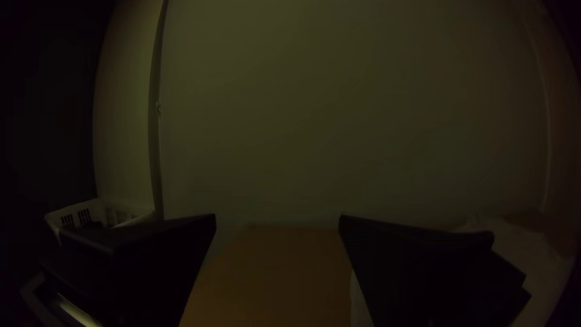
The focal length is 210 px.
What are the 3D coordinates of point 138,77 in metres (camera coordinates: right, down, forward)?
(-0.571, -0.363, 0.664)

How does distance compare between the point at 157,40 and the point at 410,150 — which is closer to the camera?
the point at 410,150

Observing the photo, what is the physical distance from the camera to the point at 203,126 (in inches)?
25.29

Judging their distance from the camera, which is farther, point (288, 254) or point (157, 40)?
point (157, 40)

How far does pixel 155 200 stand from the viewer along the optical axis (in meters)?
0.719

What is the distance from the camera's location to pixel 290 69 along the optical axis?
564 mm

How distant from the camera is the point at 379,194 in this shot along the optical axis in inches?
21.72

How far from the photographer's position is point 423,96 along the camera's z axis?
48.8cm

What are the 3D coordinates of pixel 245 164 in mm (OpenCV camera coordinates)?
(-96, -5, 625)

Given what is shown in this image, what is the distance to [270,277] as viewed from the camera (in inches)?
12.92

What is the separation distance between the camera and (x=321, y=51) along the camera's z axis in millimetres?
539

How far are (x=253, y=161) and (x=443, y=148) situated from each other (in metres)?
0.591

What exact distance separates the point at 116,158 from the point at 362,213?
1.016 meters

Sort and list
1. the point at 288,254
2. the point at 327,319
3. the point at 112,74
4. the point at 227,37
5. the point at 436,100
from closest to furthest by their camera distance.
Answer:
the point at 327,319, the point at 288,254, the point at 436,100, the point at 227,37, the point at 112,74

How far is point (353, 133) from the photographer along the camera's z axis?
55.1 centimetres

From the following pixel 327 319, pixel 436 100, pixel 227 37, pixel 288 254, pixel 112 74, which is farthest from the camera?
pixel 112 74

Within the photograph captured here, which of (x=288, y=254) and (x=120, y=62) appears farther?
(x=120, y=62)

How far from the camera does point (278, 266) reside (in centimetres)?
36.1

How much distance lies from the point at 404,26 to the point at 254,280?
79.9 cm

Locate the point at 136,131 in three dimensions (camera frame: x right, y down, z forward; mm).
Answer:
(-566, -140, 696)

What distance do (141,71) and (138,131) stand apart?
0.251 m

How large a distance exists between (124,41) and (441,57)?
1.309 metres

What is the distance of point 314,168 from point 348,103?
210 millimetres
